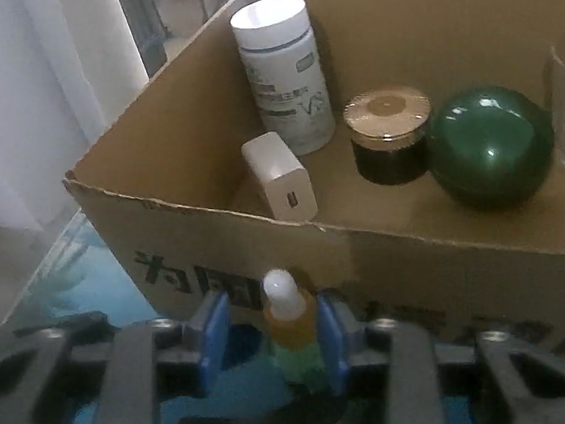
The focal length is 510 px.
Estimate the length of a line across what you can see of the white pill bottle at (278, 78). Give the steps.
Real size ≈ 5.0 cm
Opposite edges: (251, 86), (320, 66)
Size in pixels = √((320 − 251)² + (86 − 66)²) = 72 px
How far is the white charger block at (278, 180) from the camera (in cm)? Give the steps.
Real size ≈ 3.1 cm
Opposite edges: (259, 190), (304, 168)
Size in pixels = √((304 − 259)² + (190 − 168)²) = 50 px
Distance = focal length × real size / size in pixels = 510 × 3.1 / 50 = 31.6 cm
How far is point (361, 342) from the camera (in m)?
0.099
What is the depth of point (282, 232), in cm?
17.9
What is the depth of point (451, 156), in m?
0.292
